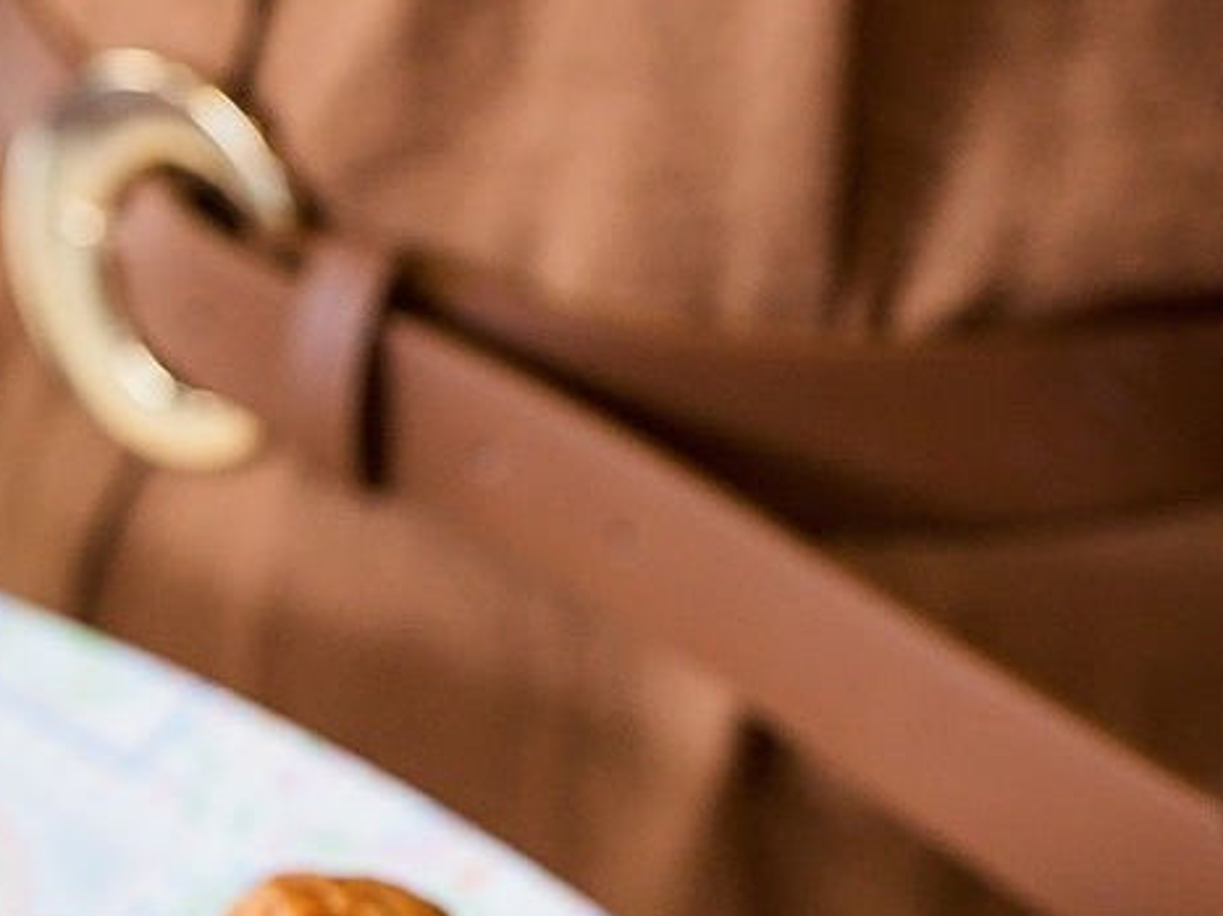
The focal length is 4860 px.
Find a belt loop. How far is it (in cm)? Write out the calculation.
Position in the image: (337, 358)
Opposite edges: (337, 476), (342, 234)
Size in pixels = √((342 - 337)² + (476 - 234)²) = 242 px
Physical size ≈ 3.4 cm
Distance from the camera = focal length × physical size / size in pixels = 4860 × 3.4 / 242 = 68.3 cm
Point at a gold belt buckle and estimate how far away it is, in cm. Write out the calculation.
Position in the image: (80, 229)
Opposite edges: (122, 45), (143, 455)
Size in pixels = √((143 - 122)² + (455 - 45)²) = 411 px
Physical size ≈ 5.9 cm
Distance from the camera = focal length × physical size / size in pixels = 4860 × 5.9 / 411 = 69.8 cm
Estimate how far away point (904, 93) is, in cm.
64.0
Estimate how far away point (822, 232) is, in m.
0.650
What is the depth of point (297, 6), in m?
0.671
